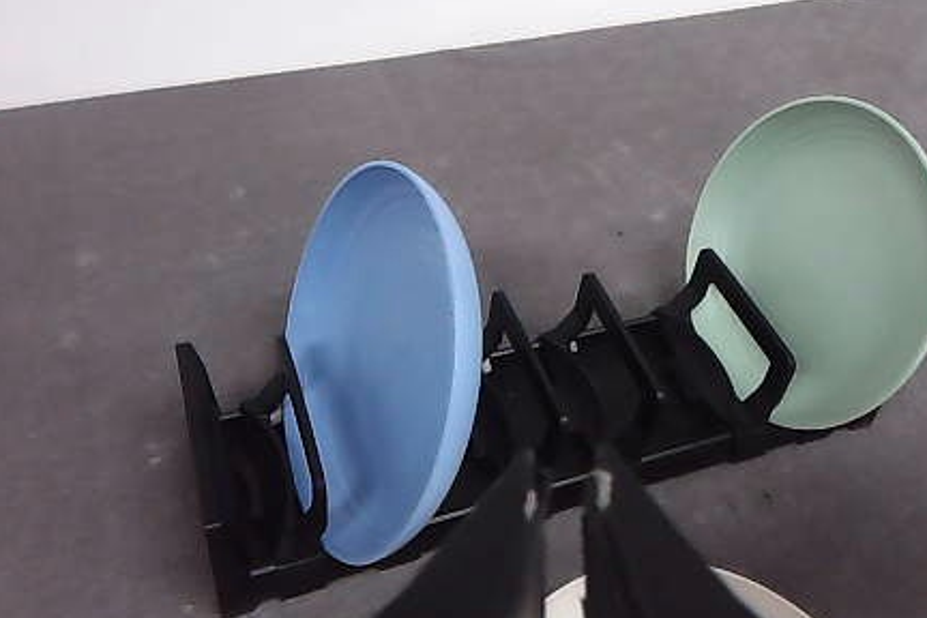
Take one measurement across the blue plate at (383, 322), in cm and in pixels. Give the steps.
True size ≈ 19.3 cm
Edges: (383, 162), (383, 556)
Apparent size = 556 - 162 = 394 px
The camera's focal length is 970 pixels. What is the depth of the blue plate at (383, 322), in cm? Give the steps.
Depth = focal length · true size / apparent size = 970 · 19.3 / 394 = 47.5 cm
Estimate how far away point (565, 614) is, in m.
0.496
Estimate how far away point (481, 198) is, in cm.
75.6
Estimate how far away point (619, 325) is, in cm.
57.5
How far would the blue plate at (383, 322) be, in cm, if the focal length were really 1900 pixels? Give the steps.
Depth = focal length · true size / apparent size = 1900 · 19.3 / 394 = 93.1 cm
